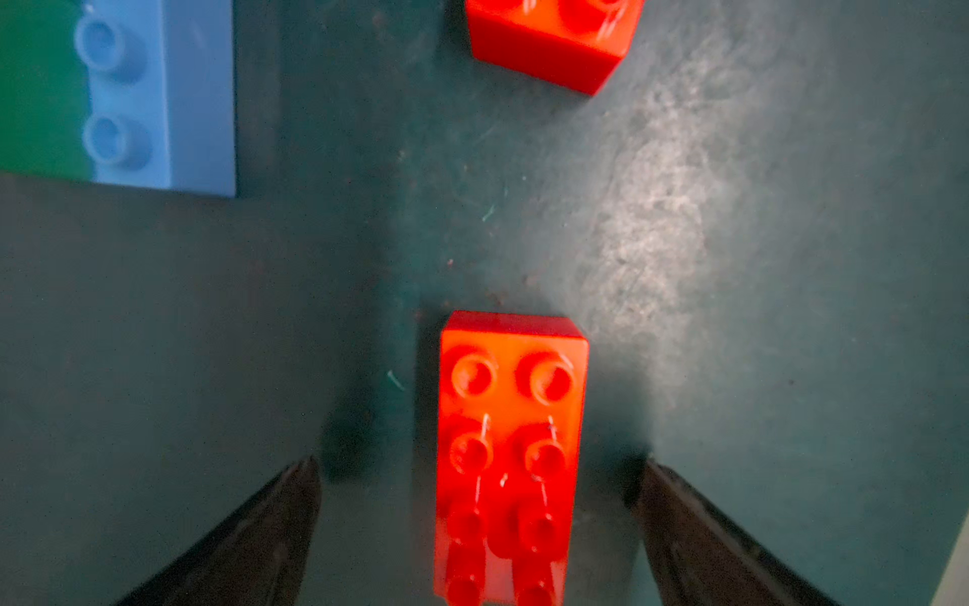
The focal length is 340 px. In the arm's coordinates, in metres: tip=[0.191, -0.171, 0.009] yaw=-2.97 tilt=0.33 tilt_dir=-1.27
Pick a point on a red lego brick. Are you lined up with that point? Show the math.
Red lego brick: at (563, 41)
Going straight down, the gripper lands at: (481, 487)
Error right in the image ≈ 0.017 m
Error up in the image ≈ 0.100 m
Image right, in the arm's axes = (cos(yaw), sin(yaw)) = (cos(-2.97), sin(-2.97)) = (-0.985, -0.171)
Image up, in the arm's axes = (-sin(yaw), cos(yaw)) = (0.171, -0.985)
Move = error right × image right + error up × image up = 0.017 × (-0.985, -0.171) + 0.100 × (0.171, -0.985) = (0.000, -0.101) m
Target = tip + move = (0.191, -0.171) + (0.000, -0.101) = (0.191, -0.272) m
Distance to move = √(0.000² + (-0.101)²) = 0.101 m
Lined up (within 0.02 m)? 0.101 ≥ 0.02, so no
